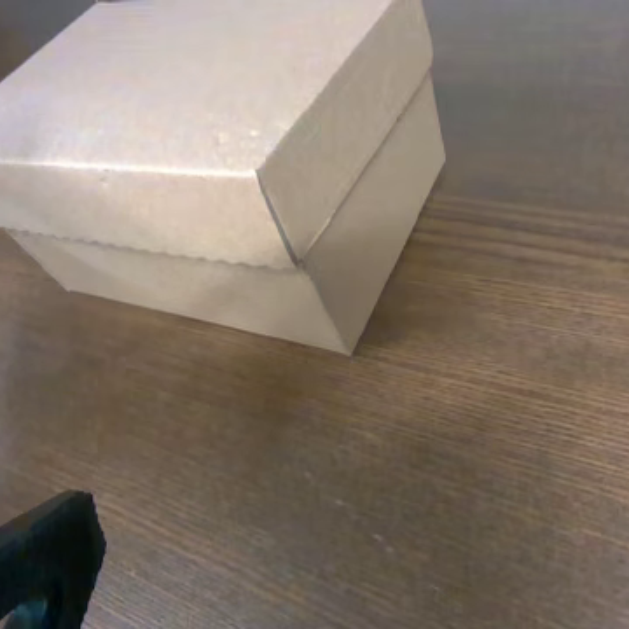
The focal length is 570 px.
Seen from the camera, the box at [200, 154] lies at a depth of nineteen centimetres.
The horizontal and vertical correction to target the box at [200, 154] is six centimetres to the left and four centimetres up.
